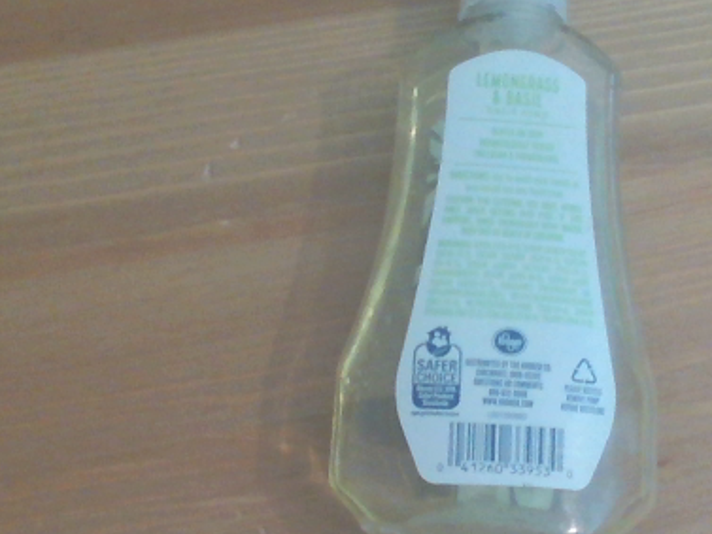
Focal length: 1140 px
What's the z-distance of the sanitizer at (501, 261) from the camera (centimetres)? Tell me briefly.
From the viewpoint of this photo, the sanitizer at (501, 261) is 27.1 centimetres away.
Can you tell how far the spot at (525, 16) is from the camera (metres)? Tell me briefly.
The spot at (525, 16) lies at roughly 0.300 metres from the camera.
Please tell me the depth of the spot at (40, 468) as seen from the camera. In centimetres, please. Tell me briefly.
From where the picture was taken, the spot at (40, 468) is about 29.5 centimetres away.
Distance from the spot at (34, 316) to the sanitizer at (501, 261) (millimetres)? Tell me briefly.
The distance of the sanitizer at (501, 261) from the spot at (34, 316) is about 125 millimetres.
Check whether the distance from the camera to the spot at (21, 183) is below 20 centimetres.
no
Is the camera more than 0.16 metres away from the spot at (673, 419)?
yes
